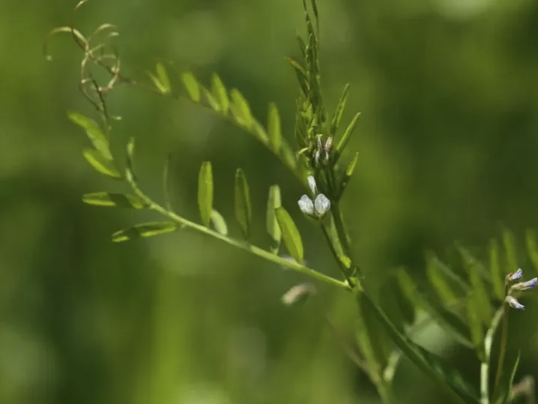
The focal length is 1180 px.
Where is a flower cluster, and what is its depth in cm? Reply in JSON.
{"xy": [314, 204], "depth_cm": 15.6}
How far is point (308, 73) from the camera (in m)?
0.16
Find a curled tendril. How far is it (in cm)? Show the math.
Position in the image: (93, 59)
Opposite edges: (76, 5), (109, 116)
Apparent size = sqrt((109 - 76)^2 + (116 - 5)^2) = 116 px
Actual size: about 1.9 cm
Distance = focal length * actual size / apparent size = 1180 * 1.9 / 116 = 19.3 cm
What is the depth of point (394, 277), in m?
0.21
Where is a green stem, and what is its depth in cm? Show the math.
Position in the image: (239, 243)
Opposite edges: (128, 181), (350, 289)
Apparent size = sqrt((350 - 128)^2 + (289 - 181)^2) = 247 px
Actual size: about 3.6 cm
Distance = focal length * actual size / apparent size = 1180 * 3.6 / 247 = 17.2 cm
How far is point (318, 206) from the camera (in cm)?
15.6
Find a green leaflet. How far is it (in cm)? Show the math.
Position in the image: (243, 202)
Opposite edges: (240, 168), (246, 238)
Apparent size = sqrt((246 - 240)^2 + (238 - 168)^2) = 70 px
Actual size: about 1.1 cm
Distance = focal length * actual size / apparent size = 1180 * 1.1 / 70 = 18.5 cm
